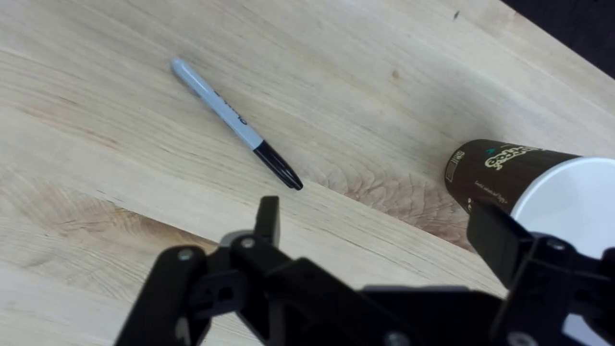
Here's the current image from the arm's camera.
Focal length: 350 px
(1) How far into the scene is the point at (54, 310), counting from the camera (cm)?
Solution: about 31.0 cm
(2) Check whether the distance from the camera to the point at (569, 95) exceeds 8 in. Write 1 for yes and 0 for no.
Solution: 1
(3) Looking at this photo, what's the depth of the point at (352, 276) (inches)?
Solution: about 13.3 in
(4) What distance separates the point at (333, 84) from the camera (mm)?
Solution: about 280 mm
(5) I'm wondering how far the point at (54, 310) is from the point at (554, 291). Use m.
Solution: about 0.373 m
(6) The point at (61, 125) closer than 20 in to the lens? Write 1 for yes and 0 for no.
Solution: 1
